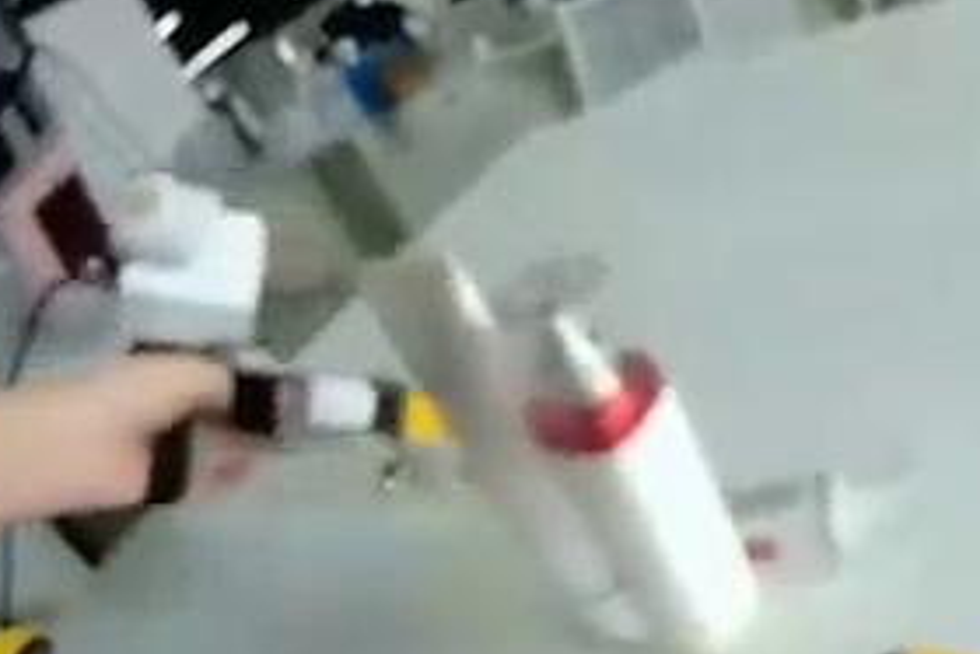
With x increasing rightward in the image, would sorting the list [the bottle at pixel 610,428, the white squeeze tube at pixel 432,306] by descending x leave it unchanged?
yes
To check whether a tray fits between them, you run a ruler from the bottle at pixel 610,428 toward the white squeeze tube. Which way in the picture does it point, left or right?
left
